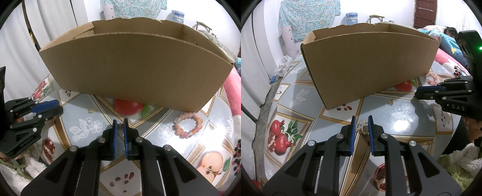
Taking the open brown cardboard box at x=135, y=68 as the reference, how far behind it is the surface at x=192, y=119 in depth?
3 centimetres
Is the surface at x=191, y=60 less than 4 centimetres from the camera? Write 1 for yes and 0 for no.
0
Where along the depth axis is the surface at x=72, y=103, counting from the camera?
17 centimetres
